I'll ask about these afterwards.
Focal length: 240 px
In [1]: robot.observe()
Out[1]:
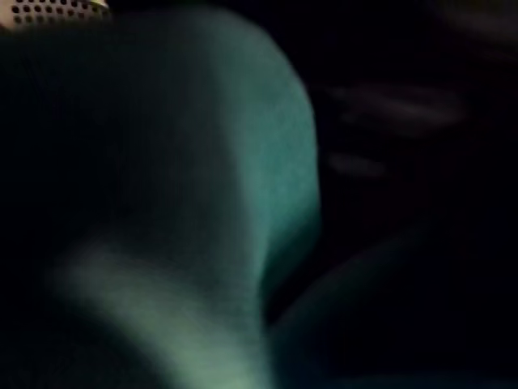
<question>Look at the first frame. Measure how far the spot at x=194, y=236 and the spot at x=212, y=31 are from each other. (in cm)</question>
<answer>about 6.2 cm</answer>
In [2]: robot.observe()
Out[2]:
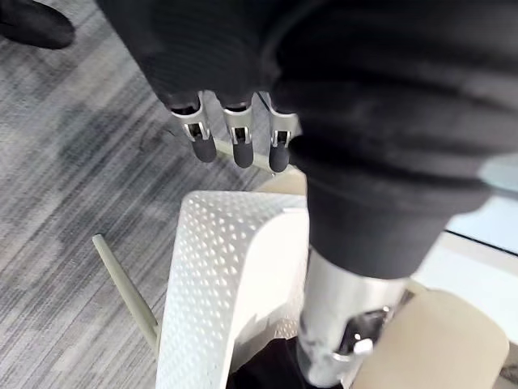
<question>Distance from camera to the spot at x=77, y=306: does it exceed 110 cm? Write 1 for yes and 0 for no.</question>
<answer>0</answer>
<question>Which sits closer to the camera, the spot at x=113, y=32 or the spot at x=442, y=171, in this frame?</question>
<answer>the spot at x=442, y=171</answer>
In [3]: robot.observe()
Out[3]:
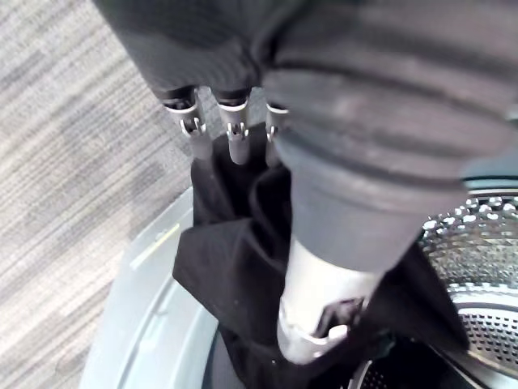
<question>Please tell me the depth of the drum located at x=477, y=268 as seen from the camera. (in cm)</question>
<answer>about 42.3 cm</answer>
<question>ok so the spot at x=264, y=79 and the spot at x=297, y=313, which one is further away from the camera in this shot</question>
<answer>the spot at x=297, y=313</answer>
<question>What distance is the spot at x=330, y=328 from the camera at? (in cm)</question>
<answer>about 10.0 cm</answer>
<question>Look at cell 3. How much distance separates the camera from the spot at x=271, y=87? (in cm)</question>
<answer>about 5.9 cm</answer>
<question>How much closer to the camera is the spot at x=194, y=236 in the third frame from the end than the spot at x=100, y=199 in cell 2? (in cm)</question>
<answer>49.5 cm</answer>
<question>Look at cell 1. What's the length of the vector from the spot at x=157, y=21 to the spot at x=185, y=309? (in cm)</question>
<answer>about 7.6 cm</answer>
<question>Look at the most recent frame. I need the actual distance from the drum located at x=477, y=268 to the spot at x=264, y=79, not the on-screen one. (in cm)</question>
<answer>about 53.4 cm</answer>
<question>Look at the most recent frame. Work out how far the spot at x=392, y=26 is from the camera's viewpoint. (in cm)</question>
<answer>about 4.3 cm</answer>
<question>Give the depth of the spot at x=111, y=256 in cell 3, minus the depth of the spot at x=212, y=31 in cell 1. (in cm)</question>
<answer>48.4 cm</answer>
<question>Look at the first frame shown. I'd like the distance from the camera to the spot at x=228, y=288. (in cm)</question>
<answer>about 6.6 cm</answer>
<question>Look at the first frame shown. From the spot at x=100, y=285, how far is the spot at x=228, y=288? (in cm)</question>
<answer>about 3.0 cm</answer>
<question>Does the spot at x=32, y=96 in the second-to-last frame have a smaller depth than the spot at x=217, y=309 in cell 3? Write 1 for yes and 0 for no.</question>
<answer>0</answer>
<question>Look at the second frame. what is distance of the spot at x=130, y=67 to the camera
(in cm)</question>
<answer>about 51.5 cm</answer>
